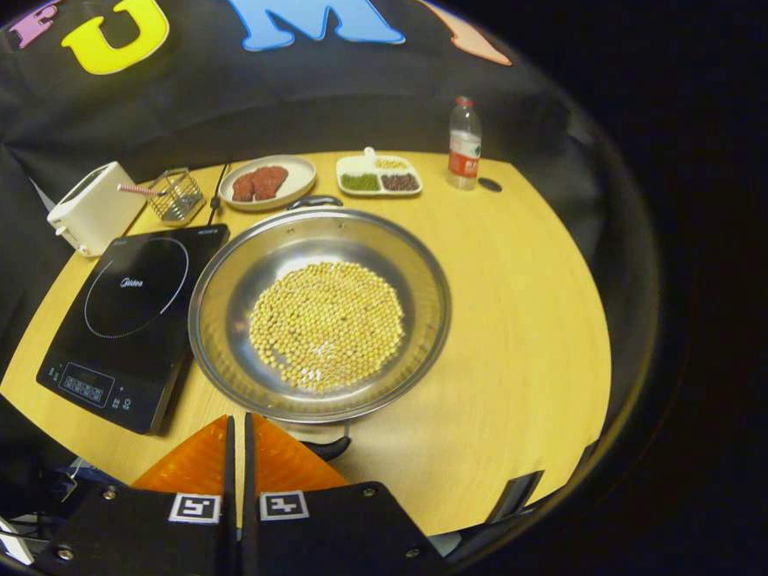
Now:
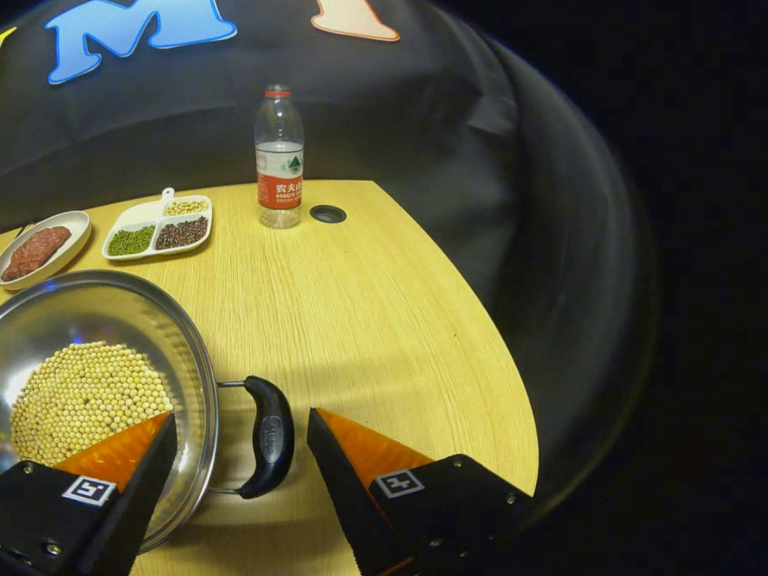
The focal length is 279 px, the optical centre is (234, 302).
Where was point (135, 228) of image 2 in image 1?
[356, 173]
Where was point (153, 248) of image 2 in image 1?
[384, 189]
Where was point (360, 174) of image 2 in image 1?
[502, 158]
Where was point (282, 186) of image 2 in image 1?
[469, 163]
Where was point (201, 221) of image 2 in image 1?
[410, 176]
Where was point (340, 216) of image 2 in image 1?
[498, 188]
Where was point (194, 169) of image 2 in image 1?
[386, 135]
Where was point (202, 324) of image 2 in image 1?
[439, 246]
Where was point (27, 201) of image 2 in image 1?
[225, 143]
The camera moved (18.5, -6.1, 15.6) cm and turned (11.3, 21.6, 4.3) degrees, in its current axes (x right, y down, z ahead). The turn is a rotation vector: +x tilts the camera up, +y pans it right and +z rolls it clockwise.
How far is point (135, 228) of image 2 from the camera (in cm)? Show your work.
Same point in image 1: (356, 173)
Lens distortion: too large to triangulate
Depth by eye ≈ 40.2 cm
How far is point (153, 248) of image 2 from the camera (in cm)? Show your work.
Same point in image 1: (384, 189)
Lens distortion: too large to triangulate
Depth by eye ≈ 35.2 cm
